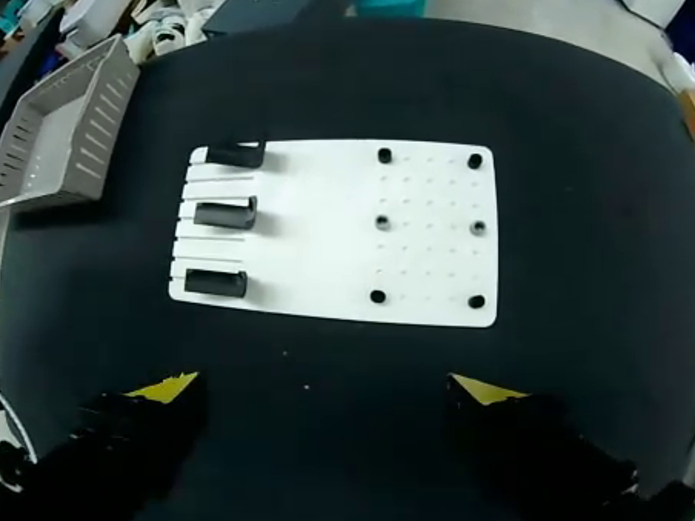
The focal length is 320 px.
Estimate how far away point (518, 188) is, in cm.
25.4
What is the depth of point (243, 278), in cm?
24.6
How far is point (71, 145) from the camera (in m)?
0.275
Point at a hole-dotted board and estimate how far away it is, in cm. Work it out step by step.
Position in the image: (314, 257)
Edge pixels: (332, 317), (341, 140)
Size in pixels = √((341 − 332)² + (317 − 140)²) = 177 px
True size ≈ 15.7 cm
Distance from the camera = focal length × true size ÷ size in pixels = 320 × 15.7 ÷ 177 = 28.4 cm
